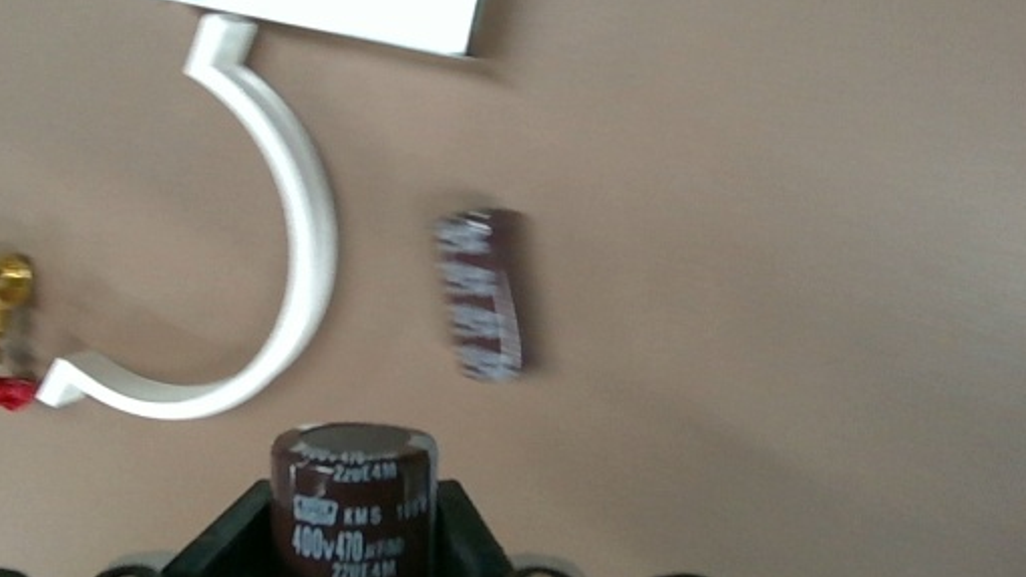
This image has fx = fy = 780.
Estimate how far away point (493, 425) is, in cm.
32.5
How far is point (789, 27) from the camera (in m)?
0.27
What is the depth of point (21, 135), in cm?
36.0
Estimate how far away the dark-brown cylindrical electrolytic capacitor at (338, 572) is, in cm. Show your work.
Real size ≈ 2.6 cm
Endpoints: (281, 572), (432, 573)
Apparent size = √((432 − 281)² + (573 − 572)²) = 151 px
Distance from the camera = focal length × real size ÷ apparent size = 780 × 2.6 ÷ 151 = 13.4 cm
